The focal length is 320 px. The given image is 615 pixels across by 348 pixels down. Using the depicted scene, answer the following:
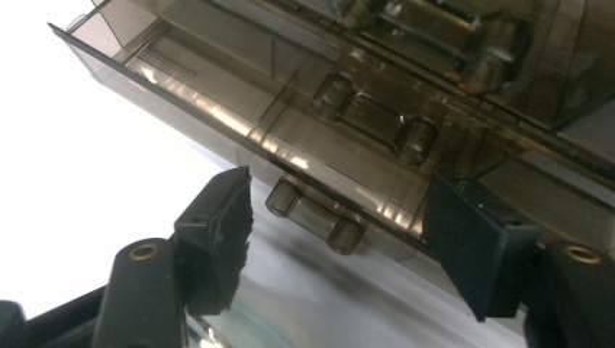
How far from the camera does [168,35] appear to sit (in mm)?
149

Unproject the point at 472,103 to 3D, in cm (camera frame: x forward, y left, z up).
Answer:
(7.4, -3.9, 1.6)

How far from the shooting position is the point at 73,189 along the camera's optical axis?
12.3 centimetres

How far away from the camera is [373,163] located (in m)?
0.125

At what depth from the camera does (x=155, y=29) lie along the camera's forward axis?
14.6cm

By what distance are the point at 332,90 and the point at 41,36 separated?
0.484 ft

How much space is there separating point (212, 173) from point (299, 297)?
61 mm

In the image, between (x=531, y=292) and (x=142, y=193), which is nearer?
(x=531, y=292)

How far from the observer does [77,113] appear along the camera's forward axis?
0.439ft

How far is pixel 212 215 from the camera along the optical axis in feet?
0.223

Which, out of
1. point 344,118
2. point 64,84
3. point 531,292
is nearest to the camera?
point 531,292

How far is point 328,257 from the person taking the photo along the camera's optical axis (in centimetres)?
12.4

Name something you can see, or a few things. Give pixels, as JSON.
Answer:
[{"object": "lowest drawer", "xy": [240, 123]}]

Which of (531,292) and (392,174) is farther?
(392,174)

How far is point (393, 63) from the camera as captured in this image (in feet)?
0.250

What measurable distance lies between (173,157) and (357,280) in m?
0.090

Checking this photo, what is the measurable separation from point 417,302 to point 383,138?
0.235 ft

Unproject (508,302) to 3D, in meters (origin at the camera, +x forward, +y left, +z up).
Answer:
(0.067, -0.043, -0.027)
